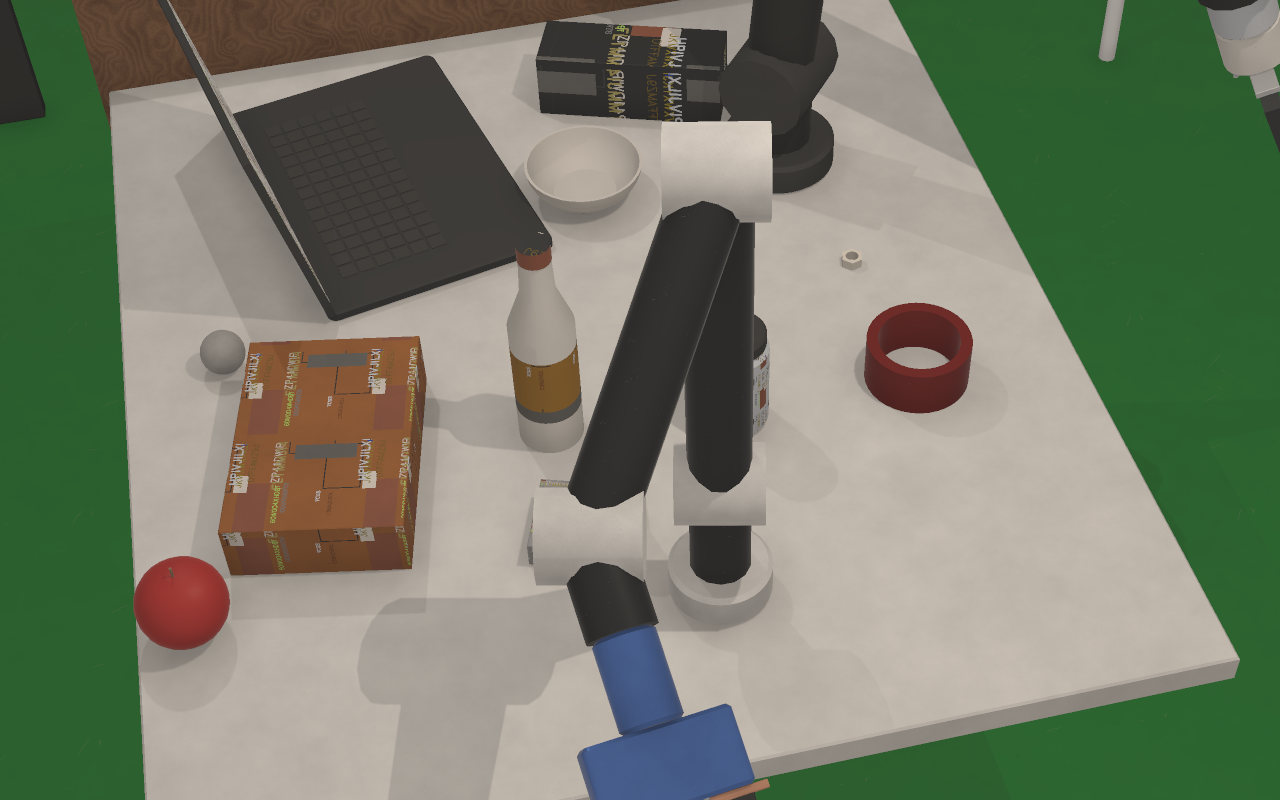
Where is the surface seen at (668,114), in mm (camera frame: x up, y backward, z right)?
(308, -2087, 31)

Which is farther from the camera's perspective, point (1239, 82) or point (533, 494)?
point (1239, 82)

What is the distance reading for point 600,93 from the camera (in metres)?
2.080

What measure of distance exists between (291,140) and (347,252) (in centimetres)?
19.6

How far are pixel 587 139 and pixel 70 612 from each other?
1112mm

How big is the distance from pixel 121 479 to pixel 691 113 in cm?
117.7

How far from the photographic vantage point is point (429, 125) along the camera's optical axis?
208.6 cm

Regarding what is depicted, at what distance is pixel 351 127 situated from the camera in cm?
208.7

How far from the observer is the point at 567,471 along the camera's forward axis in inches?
69.12

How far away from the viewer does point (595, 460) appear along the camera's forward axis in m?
1.298

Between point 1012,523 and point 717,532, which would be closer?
point 717,532

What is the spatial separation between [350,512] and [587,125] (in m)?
0.572

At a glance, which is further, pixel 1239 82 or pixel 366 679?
pixel 1239 82

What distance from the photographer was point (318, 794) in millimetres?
1532

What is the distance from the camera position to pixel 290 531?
1.643 m

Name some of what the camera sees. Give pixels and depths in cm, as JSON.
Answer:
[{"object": "nut", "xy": [854, 262], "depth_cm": 191.7}]

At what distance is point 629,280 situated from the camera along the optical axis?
1925 millimetres

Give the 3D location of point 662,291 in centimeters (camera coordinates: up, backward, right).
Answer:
(7.2, -129.1, 1.5)
